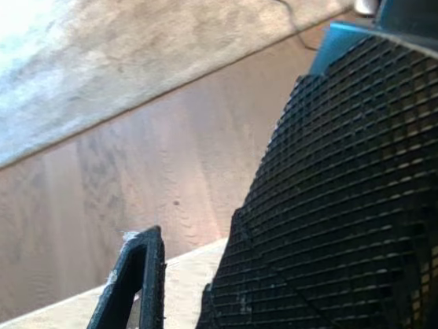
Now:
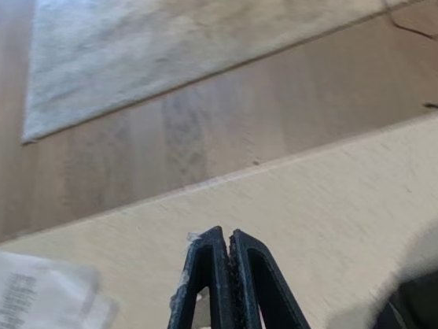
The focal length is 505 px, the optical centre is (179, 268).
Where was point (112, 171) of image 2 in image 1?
[29, 223]
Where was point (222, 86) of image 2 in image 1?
[137, 122]
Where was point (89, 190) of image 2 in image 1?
[6, 244]
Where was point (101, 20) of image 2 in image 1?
[11, 59]
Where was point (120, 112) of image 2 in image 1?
[35, 157]
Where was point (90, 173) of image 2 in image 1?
[6, 226]
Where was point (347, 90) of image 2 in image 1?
[264, 118]
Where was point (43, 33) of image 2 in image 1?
out of view
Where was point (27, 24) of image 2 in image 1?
out of view
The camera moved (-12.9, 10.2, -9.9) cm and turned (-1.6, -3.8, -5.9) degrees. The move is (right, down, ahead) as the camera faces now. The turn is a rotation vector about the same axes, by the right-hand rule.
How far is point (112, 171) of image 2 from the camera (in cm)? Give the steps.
Same point in image 1: (29, 223)
Lens distortion: small
Without the rotation = (29, 223) rotated by (1.6, 3.8, 5.9) degrees = (70, 196)
Shift in x = 70 - 112 = -42 px
Pixels from centre = 70 - 179 = -109 px
Depth = (focal length · move right - pixels from centre · move ahead) / shift = (505 · (-12.9) - (-109) · (-9.9)) / (-42) = (-6514.5 - 1079.1) / (-42) = -7593.6 / (-42) = 180.8 cm
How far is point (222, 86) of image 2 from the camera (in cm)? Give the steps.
Same point in image 1: (137, 122)
Lens distortion: small
Without the rotation = (137, 122) rotated by (1.6, 3.8, 5.9) degrees = (186, 105)
Shift in x = 186 - 222 = -36 px
Pixels from centre = 186 - 179 = 7 px
Depth = (focal length · move right - pixels from centre · move ahead) / shift = (505 · (-12.9) - 7 · (-9.9)) / (-36) = (-6514.5 - (-69.3)) / (-36) = -6445.2 / (-36) = 179.0 cm
